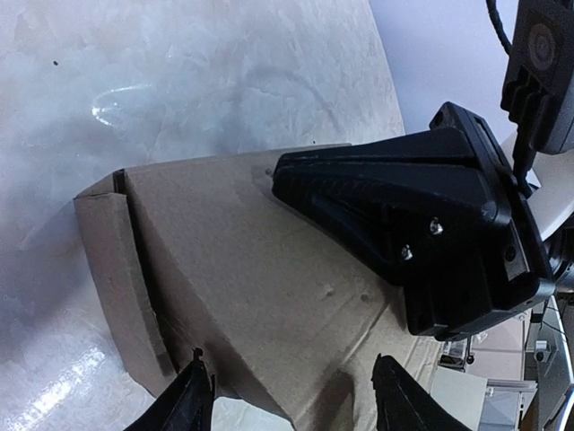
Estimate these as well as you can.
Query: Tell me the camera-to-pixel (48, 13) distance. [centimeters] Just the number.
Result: 9.7
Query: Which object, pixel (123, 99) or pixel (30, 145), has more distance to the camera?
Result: pixel (123, 99)
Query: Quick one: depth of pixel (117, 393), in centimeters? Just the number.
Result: 12.6
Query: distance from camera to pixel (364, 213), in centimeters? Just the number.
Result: 13.7
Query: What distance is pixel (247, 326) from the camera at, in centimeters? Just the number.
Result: 8.5
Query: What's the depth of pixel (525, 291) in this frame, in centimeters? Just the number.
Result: 9.1
